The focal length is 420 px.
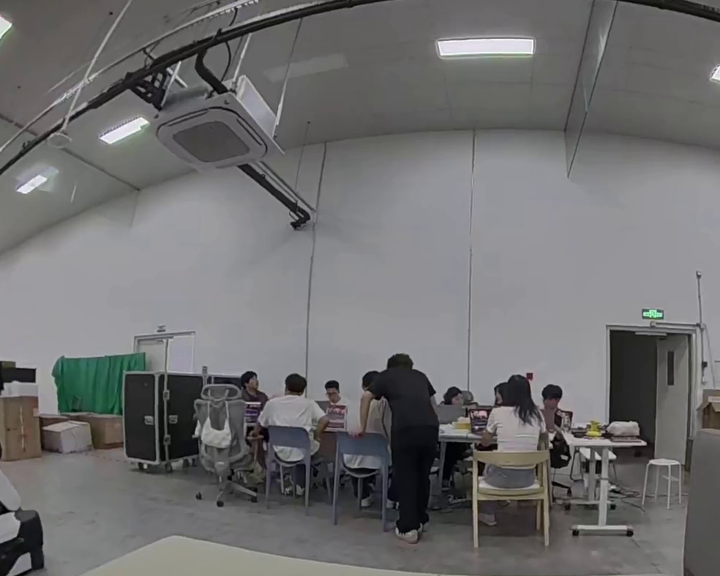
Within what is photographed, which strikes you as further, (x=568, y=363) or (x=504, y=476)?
(x=568, y=363)

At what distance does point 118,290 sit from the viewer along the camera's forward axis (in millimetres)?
8426

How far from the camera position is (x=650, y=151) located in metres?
5.702

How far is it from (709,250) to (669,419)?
9.509 ft

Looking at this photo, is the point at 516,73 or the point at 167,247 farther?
the point at 167,247

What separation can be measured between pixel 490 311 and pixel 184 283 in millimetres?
5603

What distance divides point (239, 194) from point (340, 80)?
298.2cm

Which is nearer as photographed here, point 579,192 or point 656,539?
point 656,539

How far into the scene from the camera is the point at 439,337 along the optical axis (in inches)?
236.07

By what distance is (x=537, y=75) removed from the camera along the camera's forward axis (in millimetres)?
5161

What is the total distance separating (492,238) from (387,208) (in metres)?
1.758

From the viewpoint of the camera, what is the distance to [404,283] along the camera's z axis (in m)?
6.369

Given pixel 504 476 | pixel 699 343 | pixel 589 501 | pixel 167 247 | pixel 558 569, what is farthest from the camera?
pixel 167 247

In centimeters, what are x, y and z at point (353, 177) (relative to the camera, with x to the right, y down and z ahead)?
(-17.9, -188.4, 713.0)

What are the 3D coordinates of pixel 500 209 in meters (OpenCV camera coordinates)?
(2.097, -1.275, 6.207)

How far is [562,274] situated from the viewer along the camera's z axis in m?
5.674

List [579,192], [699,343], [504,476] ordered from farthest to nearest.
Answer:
1. [579,192]
2. [699,343]
3. [504,476]

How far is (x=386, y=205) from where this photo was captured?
6.798 meters

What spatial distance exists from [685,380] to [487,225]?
3.944 m

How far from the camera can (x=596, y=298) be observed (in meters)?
5.427

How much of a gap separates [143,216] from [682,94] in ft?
33.019

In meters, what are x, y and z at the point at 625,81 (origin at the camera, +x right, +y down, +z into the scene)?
(3.382, -3.181, 4.710)

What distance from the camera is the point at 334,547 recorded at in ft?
8.351
